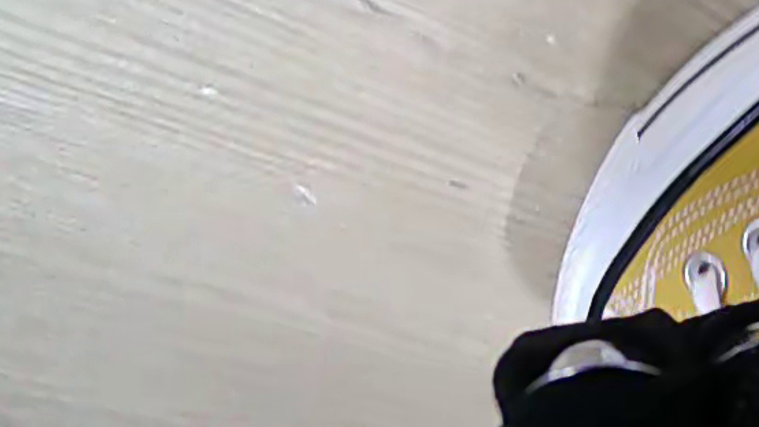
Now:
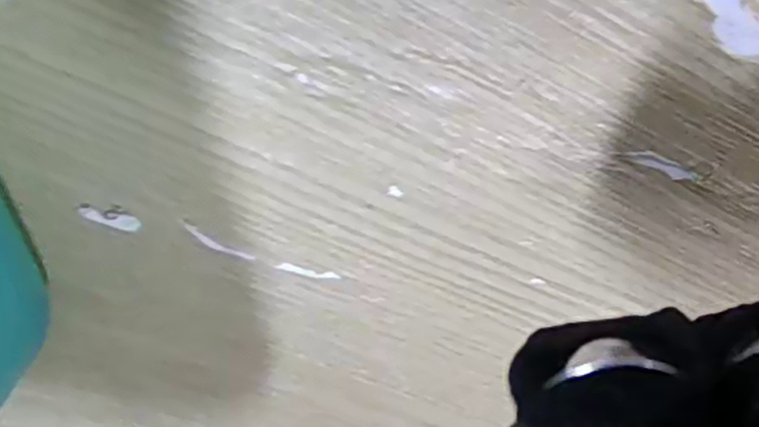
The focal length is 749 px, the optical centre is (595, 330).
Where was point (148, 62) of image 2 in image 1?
out of view
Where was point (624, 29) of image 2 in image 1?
out of view
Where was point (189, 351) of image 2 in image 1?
out of view
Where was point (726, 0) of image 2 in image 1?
out of view
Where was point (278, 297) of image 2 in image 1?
out of view
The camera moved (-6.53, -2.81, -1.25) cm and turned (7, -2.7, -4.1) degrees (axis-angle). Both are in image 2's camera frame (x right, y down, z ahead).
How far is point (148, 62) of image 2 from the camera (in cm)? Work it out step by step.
Match in image 1: out of view, so can't triangulate
Depth: about 16.3 cm
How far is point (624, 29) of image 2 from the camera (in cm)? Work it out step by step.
Match in image 1: out of view, so can't triangulate
Depth: about 15.0 cm
